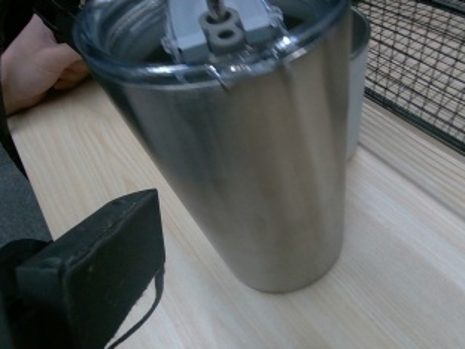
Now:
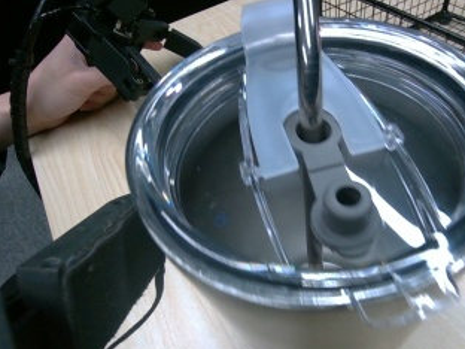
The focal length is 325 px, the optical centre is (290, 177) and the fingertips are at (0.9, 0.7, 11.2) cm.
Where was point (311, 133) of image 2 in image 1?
[216, 17]
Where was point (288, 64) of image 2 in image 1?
out of view
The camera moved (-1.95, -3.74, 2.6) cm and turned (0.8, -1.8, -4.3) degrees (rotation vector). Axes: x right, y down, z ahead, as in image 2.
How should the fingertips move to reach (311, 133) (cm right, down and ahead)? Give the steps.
Same point in image 1: (216, 17)
Lens distortion: small
Corrected for the turn = (216, 17) rotated by (-0.8, 1.8, 4.3) degrees = (239, 19)
Shift in y = 19 - 133 = -114 px
Pixels from centre = 19 - 177 = -158 px
Depth = (focal length · move down - pixels from centre · move ahead) / shift = (325 · (-3.74) - (-158) · 2.6) / (-114) = (-1215.5 - (-410.8)) / (-114) = -804.7 / (-114) = 7.1 cm
Right of the camera = (x - centre x) · depth / focal length = (311 - 290) · 7.1 / 325 = 0.5 cm
Down from the camera = (y - centre y) · depth / focal length = (133 - 177) · 7.1 / 325 = -1.0 cm
Offset = (right, down, depth) - fingertips = (0.5, -1.0, 7.1) - (0.9, 0.7, 11.2) = (-0.4, -1.7, -4.1) cm
Between the fingers? no
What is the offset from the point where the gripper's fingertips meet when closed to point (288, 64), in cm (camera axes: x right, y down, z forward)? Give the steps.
Same point in image 1: out of view, so can't triangulate
Estimated depth ≈ 8.3 cm
Right of the camera = (x - centre x) · depth / focal length = (288 - 290) · 8.3 / 325 = -0.1 cm
Down from the camera = (y - centre y) · depth / focal length = (64 - 177) · 8.3 / 325 = -2.9 cm
Offset = (right, down, depth) - fingertips = (-0.1, -2.9, 8.3) - (0.9, 0.7, 11.2) = (-1.0, -3.6, -2.9) cm
Between the fingers? no
